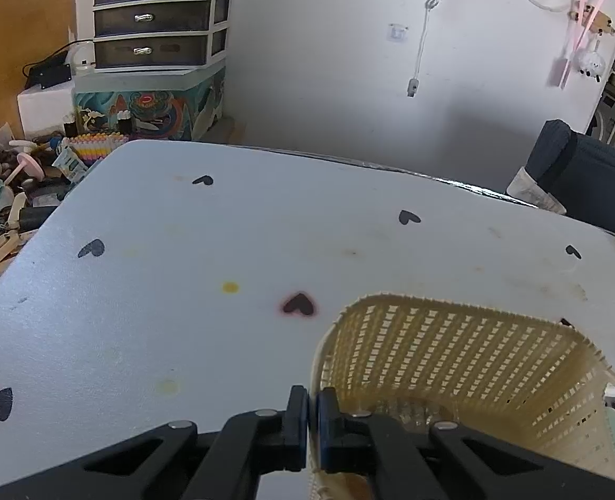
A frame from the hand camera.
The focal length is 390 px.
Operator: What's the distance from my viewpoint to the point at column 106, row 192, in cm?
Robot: Approximately 43.5 centimetres.
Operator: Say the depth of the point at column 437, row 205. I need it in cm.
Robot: About 48.8 centimetres from the camera.
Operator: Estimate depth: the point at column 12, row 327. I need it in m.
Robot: Approximately 0.271 metres.
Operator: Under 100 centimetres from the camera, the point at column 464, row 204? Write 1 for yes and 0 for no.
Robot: 1
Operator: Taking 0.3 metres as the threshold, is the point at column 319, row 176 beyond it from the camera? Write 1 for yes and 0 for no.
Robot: 1
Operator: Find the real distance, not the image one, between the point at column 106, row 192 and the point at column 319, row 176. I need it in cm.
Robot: approx 27.0 centimetres
